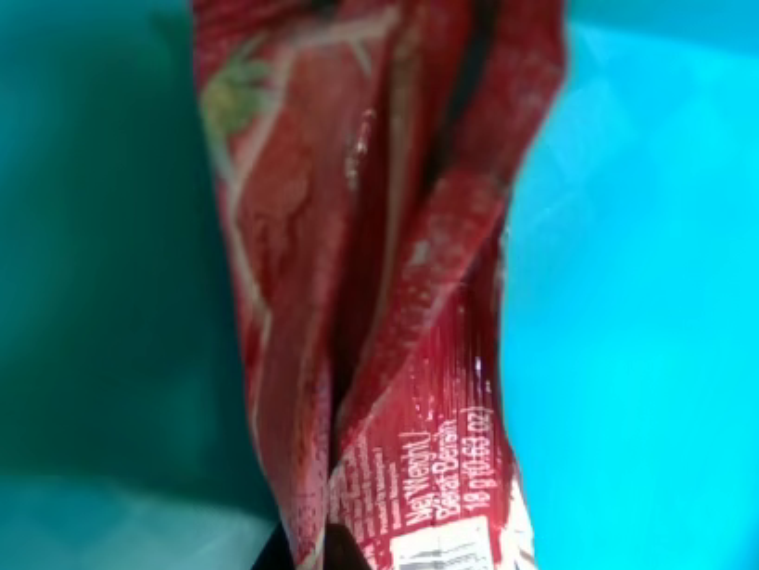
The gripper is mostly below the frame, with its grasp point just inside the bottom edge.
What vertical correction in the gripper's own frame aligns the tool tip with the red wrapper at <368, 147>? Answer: The up/down move of the end effector in its own frame that lines it up with the red wrapper at <368, 147> is 0.058m up.
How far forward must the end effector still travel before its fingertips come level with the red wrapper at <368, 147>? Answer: Only counting the approach direction, the red wrapper at <368, 147> is forward of the fingertip plane by 0.023m.
